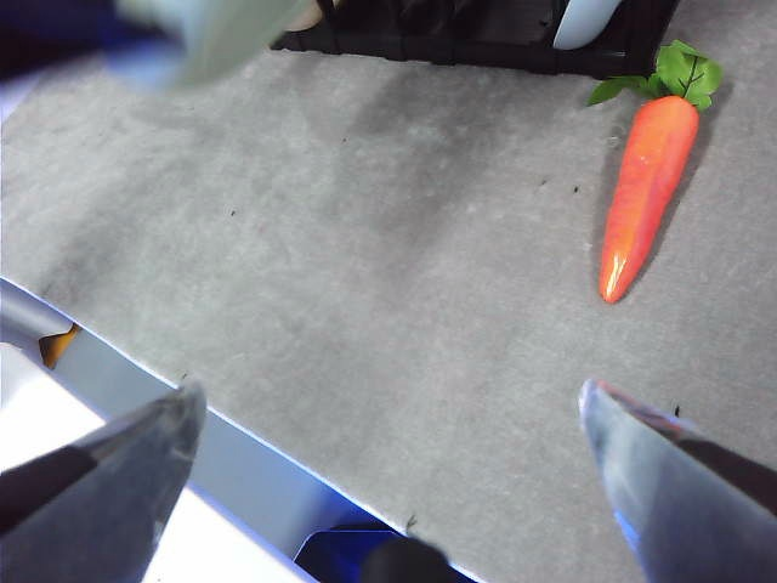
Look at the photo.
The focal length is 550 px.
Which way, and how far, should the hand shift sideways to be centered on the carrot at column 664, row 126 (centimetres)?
Lining my fingers up with the carrot at column 664, row 126 takes a sideways move of 16.7 cm right.
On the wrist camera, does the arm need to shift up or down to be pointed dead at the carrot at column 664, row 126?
To point straight at the carrot at column 664, row 126, the robot's hand shifts in its camera picture up.
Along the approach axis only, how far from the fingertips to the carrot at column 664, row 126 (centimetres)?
Counting only the direction the gripper points, the carrot at column 664, row 126 is ahead of the jaw tips by 24.1 cm.
